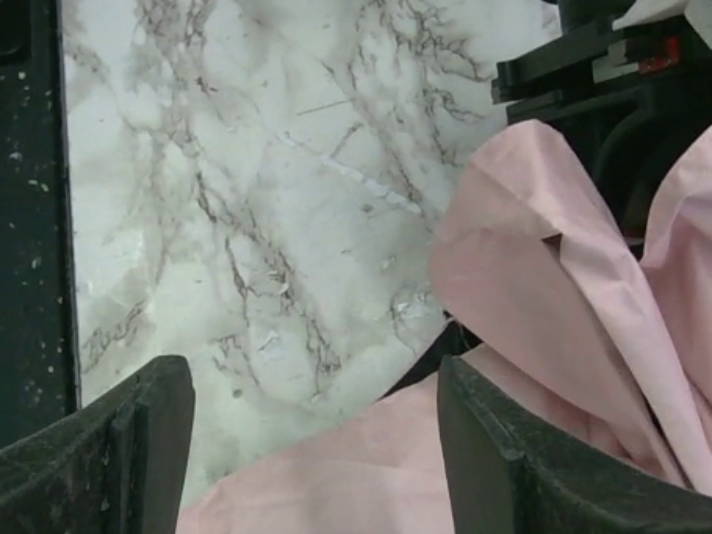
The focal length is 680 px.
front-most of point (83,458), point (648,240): Point (83,458)
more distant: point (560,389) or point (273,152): Point (273,152)
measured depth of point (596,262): 17.8 centimetres
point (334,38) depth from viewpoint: 38.1 centimetres
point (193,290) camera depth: 32.2 centimetres
